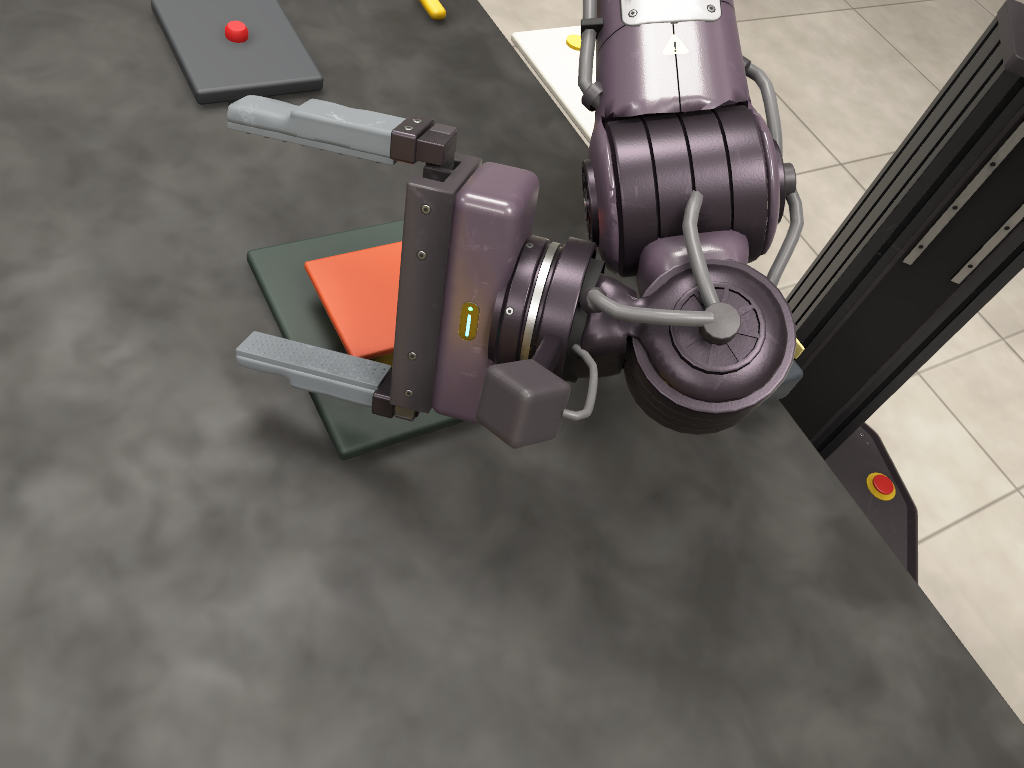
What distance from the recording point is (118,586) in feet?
1.32

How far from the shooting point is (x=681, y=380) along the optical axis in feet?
1.16

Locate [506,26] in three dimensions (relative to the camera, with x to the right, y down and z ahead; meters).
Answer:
(-0.014, -0.926, 2.279)

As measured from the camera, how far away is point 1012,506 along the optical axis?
5.693 ft

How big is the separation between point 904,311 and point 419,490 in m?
0.80

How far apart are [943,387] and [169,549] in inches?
71.97

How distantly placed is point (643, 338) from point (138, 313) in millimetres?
293

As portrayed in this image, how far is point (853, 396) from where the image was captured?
1.18 m

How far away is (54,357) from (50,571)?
0.12 metres

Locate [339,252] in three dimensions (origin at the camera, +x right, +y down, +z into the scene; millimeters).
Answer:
(-105, -80, 537)

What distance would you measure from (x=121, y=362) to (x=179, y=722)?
194 mm

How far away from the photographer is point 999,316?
207.3 centimetres

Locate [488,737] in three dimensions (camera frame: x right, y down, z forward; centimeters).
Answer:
(-1.1, 16.2, 40.3)

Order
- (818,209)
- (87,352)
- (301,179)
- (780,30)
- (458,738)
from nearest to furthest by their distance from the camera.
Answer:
(458,738) < (87,352) < (301,179) < (818,209) < (780,30)

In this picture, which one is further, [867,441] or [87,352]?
[867,441]

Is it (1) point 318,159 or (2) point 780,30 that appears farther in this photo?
(2) point 780,30

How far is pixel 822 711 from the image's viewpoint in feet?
1.48

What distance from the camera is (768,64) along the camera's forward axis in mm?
2481

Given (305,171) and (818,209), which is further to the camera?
(818,209)

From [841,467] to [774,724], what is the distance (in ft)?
3.20

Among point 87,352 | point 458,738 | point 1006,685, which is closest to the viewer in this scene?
point 458,738

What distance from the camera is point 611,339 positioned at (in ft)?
1.19

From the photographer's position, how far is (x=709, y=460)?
526 millimetres
